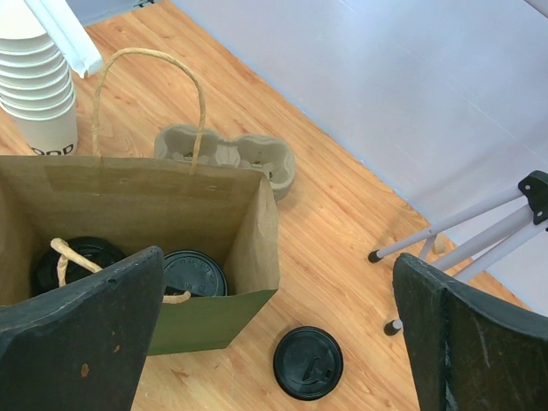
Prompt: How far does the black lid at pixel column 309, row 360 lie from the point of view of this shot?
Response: 0.515 m or so.

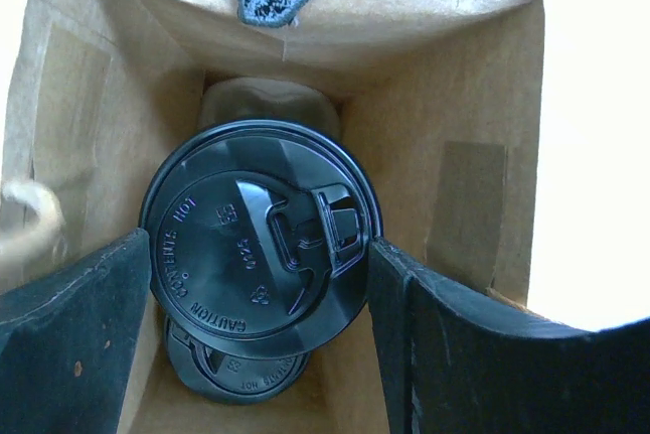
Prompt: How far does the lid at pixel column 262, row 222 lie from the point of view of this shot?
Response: 0.143 m or so.

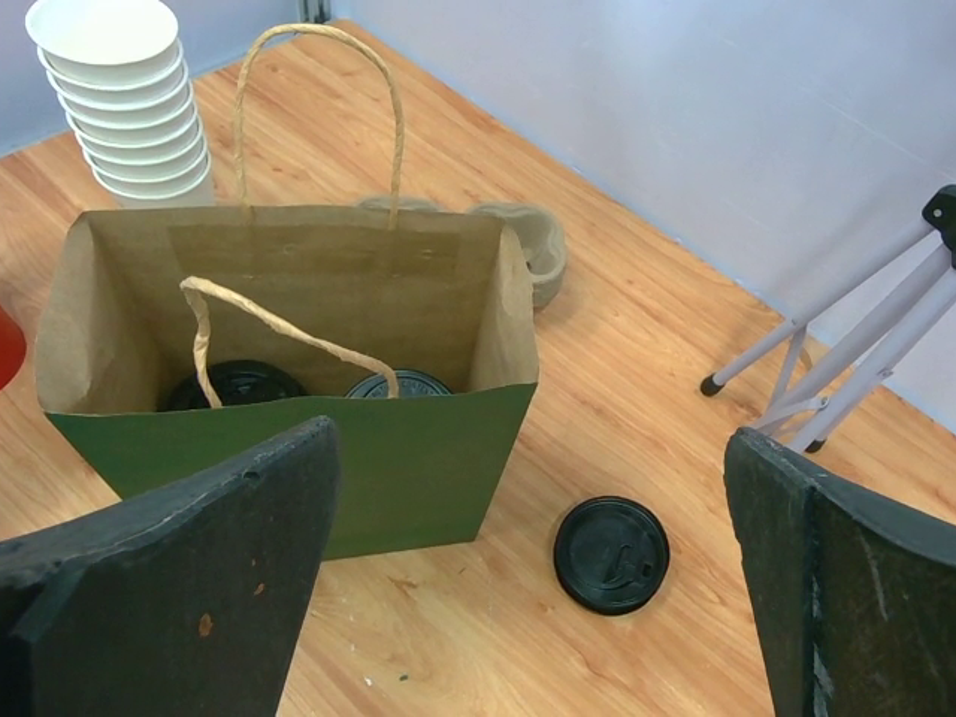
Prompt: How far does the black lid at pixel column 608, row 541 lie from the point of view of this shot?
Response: 0.530 m or so.

